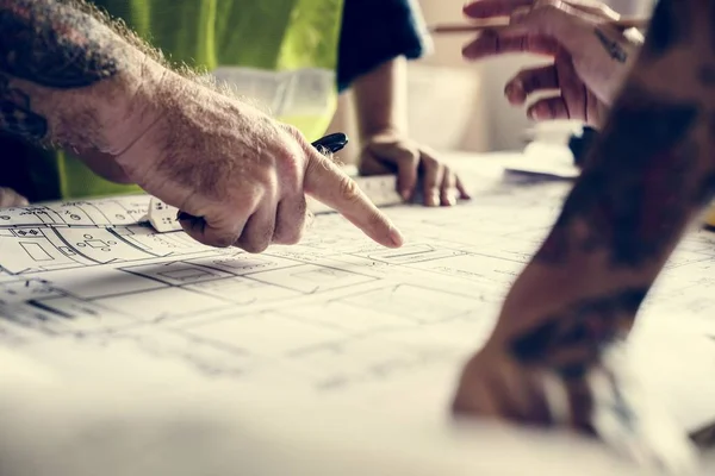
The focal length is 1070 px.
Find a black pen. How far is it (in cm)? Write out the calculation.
Pixel: (318, 144)
Opposite edges: (178, 219), (347, 136)
Size in pixels = sqrt((347 - 178)**2 + (219 - 136)**2) = 188 px
Actual size ~ 13.0 cm
Depth = focal length * actual size / size in pixels = 1070 * 13.0 / 188 = 74.0 cm
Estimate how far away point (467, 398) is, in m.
0.472
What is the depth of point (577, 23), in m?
0.778
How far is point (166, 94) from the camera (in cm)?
65.2
